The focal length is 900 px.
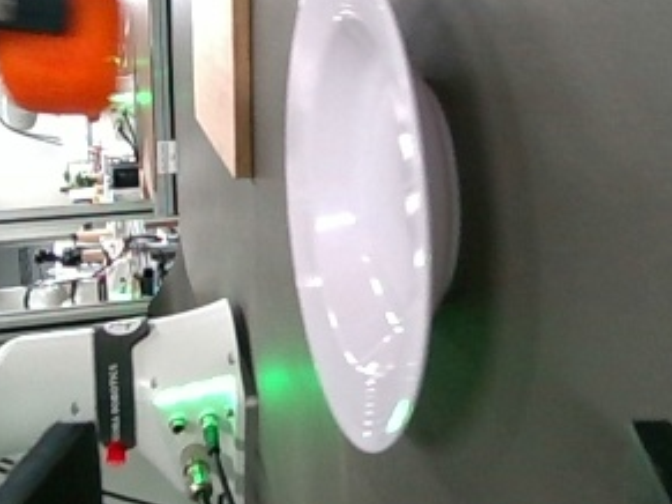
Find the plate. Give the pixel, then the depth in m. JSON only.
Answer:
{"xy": [363, 202], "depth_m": 0.447}

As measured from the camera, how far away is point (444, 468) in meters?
0.40

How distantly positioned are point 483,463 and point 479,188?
10.7cm

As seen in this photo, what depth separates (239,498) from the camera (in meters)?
0.95

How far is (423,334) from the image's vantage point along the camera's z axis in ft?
1.00

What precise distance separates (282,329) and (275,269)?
0.05 m

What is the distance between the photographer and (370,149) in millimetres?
436

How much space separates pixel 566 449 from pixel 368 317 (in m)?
0.16

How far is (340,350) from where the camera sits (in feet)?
1.47

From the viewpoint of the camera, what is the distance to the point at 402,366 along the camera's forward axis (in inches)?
14.12

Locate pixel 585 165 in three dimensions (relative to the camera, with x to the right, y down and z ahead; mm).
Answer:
(74, -26, 260)

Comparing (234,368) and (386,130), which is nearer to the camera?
(386,130)

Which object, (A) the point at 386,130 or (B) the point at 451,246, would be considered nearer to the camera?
(B) the point at 451,246

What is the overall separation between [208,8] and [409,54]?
0.57m

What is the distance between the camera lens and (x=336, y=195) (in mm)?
470

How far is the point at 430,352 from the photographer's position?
0.40 m

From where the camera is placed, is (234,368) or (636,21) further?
(234,368)

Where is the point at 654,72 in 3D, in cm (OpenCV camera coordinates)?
(8.2, -4.6, 22.2)

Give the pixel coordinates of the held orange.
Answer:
(65, 47)
